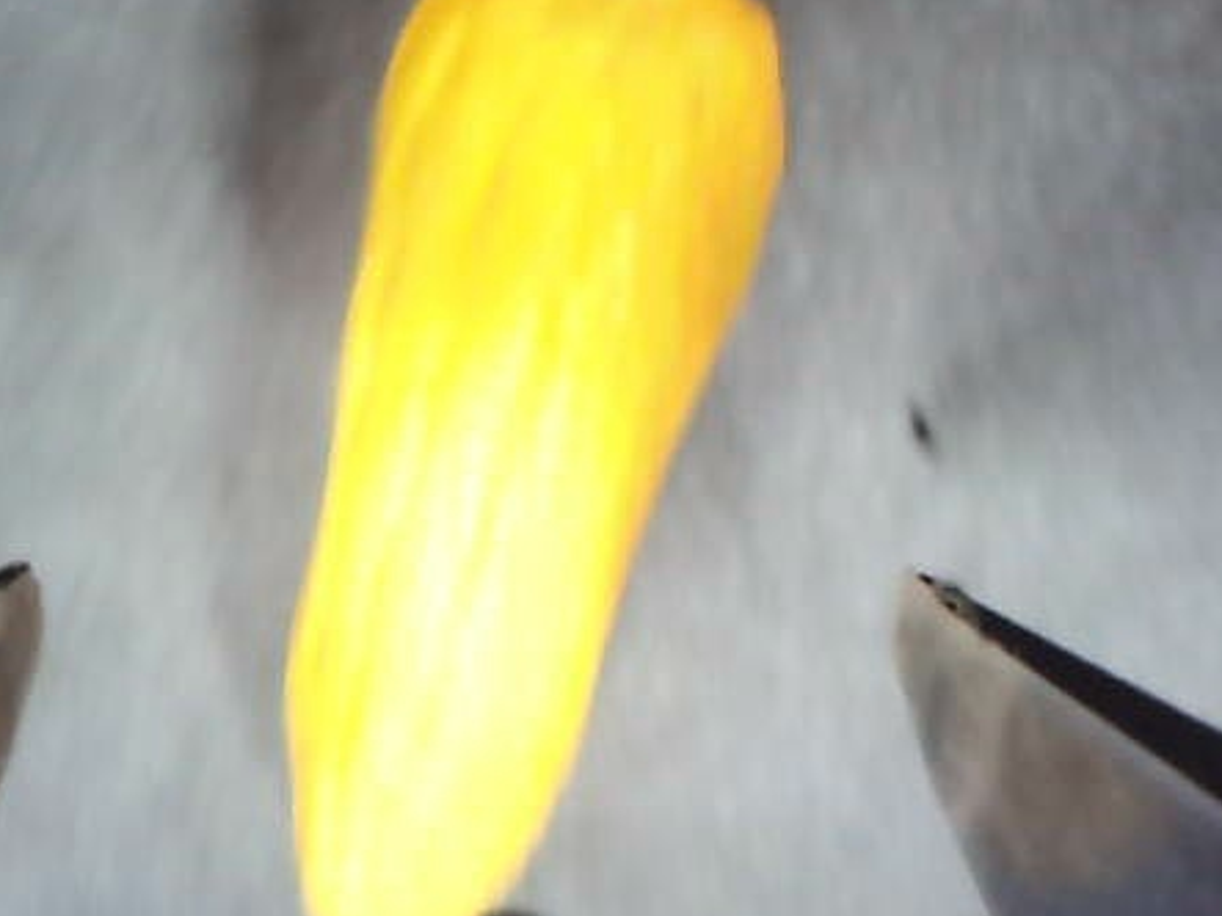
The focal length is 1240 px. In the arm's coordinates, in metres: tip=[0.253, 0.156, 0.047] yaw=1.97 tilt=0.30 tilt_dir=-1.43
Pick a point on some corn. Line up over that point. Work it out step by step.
Corn: pixel (528, 420)
Spot straight below the gripper: (492, 600)
Offset right in the image ≈ 0.004 m
Offset up in the image ≈ 0.022 m
Image right, in the arm's axes = (cos(yaw), sin(yaw)) = (cos(1.97), sin(1.97)) = (-0.389, 0.921)
Image up, in the arm's axes = (-sin(yaw), cos(yaw)) = (-0.921, -0.389)
Move = offset right × image right + offset up × image up = 0.004 × (-0.389, 0.921) + 0.022 × (-0.921, -0.389) = (-0.022, -0.005) m
Goal = tip + move = (0.253, 0.156) + (-0.022, -0.005) = (0.231, 0.151) m
Distance to move = √((-0.022)² + (-0.005)²) = 0.023 m
Lined up before moving (within 0.02 m)? 0.023 ≥ 0.02, so no
